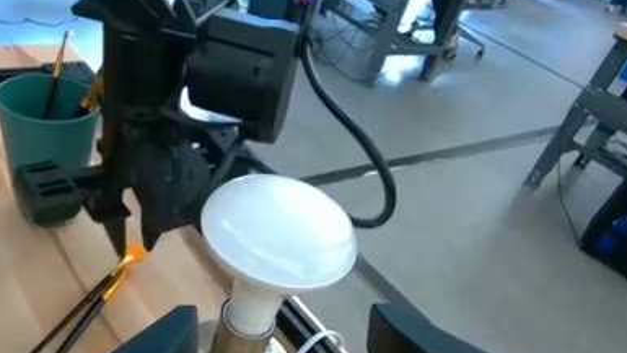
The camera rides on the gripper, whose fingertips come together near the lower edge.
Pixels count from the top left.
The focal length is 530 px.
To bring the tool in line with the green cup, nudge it left.
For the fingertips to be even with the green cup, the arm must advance 14 in.
